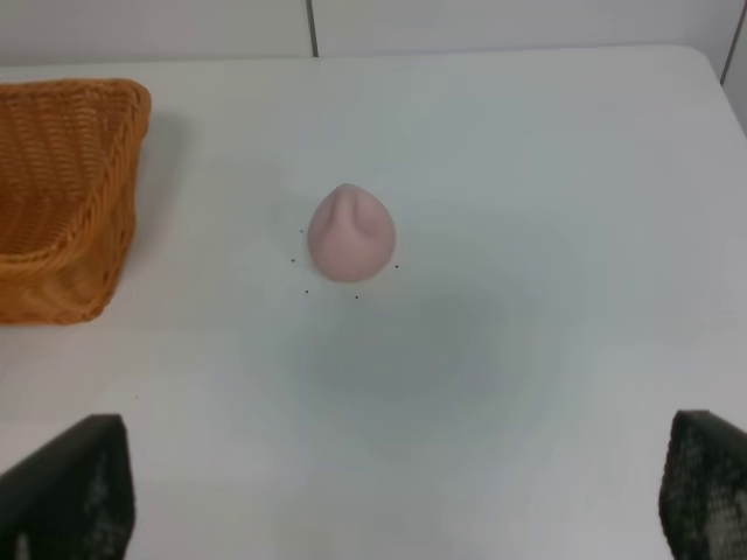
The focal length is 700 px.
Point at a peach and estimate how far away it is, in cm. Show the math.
Pixel: (351, 233)
Edges: (317, 270), (382, 205)
Size in the image = sqrt((382 - 317)^2 + (270 - 205)^2) = 92 px
Physical size ≈ 6.6 cm
Depth = focal length * physical size / size in the image = 700 * 6.6 / 92 = 50.2 cm
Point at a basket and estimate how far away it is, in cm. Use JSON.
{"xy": [64, 191], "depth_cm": 57.3}
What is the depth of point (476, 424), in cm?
41.7
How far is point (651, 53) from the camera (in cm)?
66.2
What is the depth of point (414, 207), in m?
0.546
